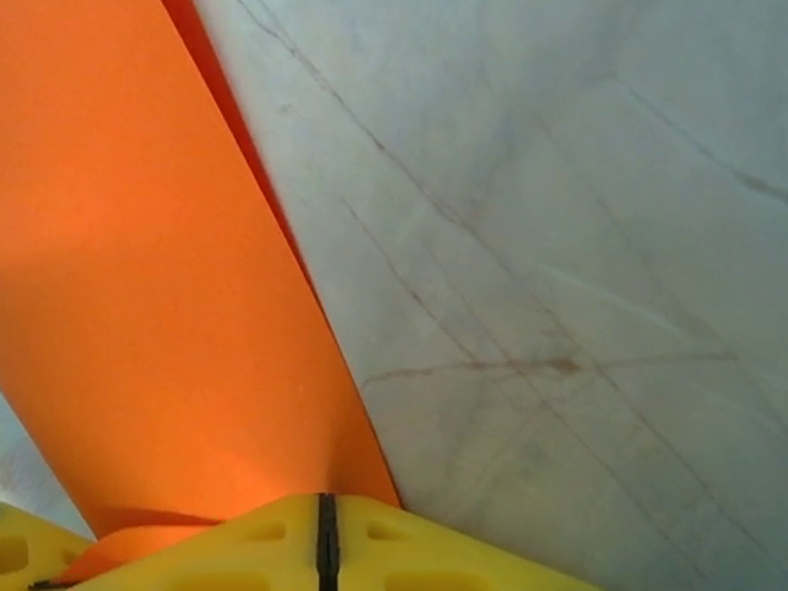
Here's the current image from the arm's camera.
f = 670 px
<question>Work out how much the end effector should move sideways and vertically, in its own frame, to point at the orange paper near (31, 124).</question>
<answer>left: 4.7 cm, up: 4.9 cm</answer>
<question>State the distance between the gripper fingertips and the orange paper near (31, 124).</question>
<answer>about 7.6 cm</answer>
